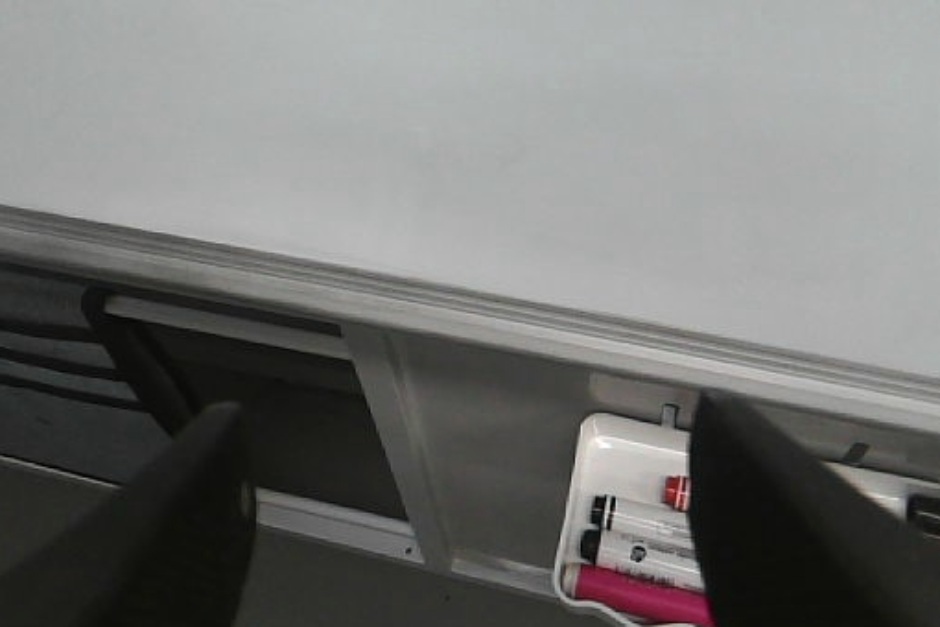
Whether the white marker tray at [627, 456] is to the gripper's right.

Yes

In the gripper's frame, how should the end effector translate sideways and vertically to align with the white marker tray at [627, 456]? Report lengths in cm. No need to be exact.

7 to the right; 18 down

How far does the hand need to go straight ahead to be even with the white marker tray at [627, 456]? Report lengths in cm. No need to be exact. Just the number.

25

